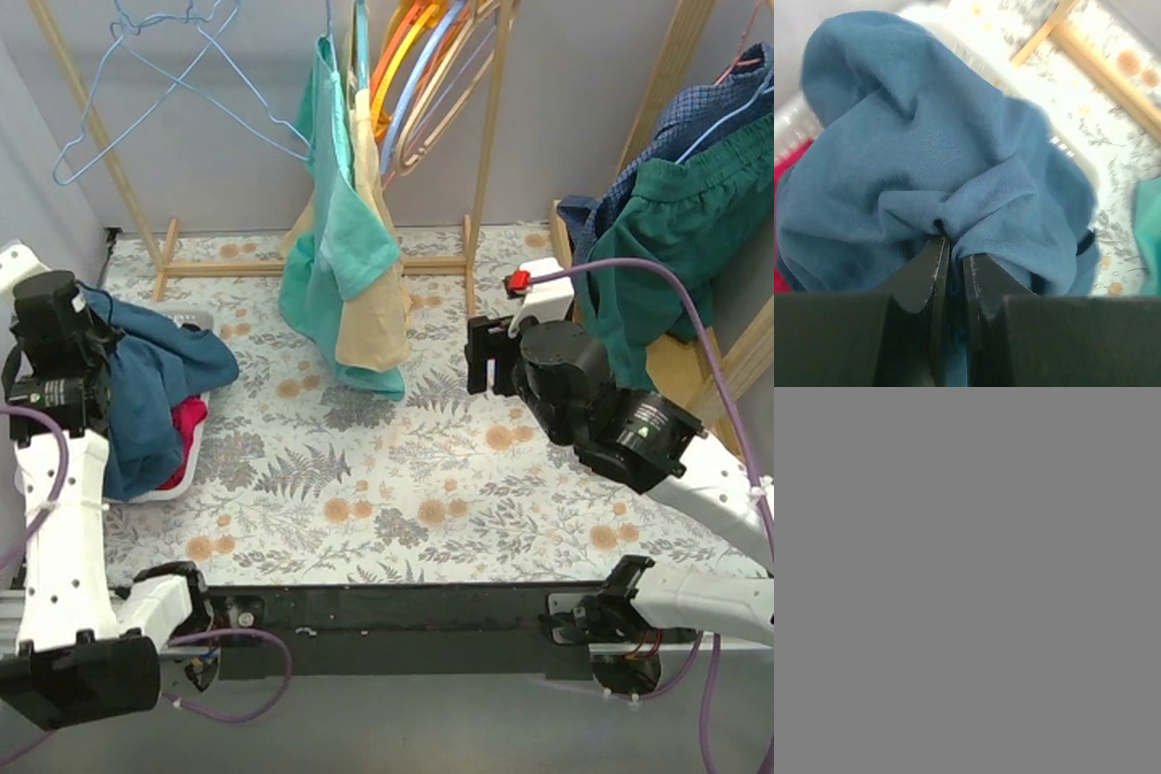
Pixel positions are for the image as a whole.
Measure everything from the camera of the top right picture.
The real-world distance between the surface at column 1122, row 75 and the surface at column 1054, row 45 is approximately four inches.
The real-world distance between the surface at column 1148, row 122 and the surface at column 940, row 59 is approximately seventeen inches.
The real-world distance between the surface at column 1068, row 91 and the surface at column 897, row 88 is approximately fifteen inches.
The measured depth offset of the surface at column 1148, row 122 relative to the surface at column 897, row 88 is thirteen inches.
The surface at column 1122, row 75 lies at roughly nineteen inches from the camera.
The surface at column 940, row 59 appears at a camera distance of six inches.
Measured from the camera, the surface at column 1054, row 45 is nineteen inches away.
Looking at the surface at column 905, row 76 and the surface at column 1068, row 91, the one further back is the surface at column 1068, row 91.
